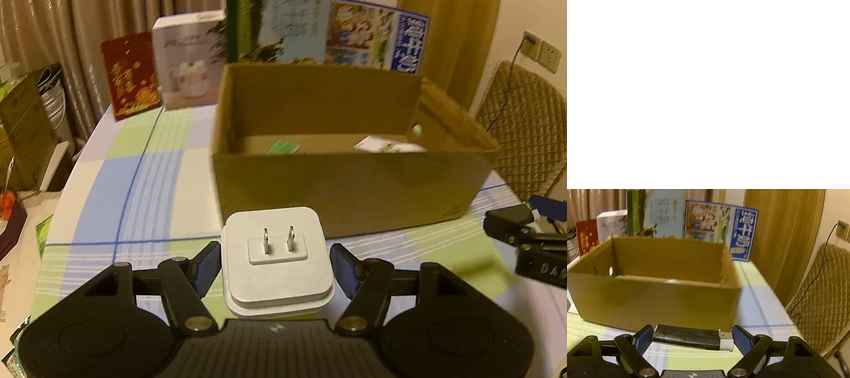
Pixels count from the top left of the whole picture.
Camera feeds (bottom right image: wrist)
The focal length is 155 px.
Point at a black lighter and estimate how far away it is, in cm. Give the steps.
Location: (693, 337)
Opposite edges: (653, 334), (733, 341)
Size in pixels = √((733 - 653)² + (341 - 334)²) = 80 px
True size ≈ 6.3 cm
Distance = focal length · true size / size in pixels = 155 · 6.3 / 80 = 12.2 cm
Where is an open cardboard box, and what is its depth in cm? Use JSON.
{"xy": [651, 300], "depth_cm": 23.7}
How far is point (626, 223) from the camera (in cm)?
48.7
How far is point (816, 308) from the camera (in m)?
0.602
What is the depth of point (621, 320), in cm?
27.3
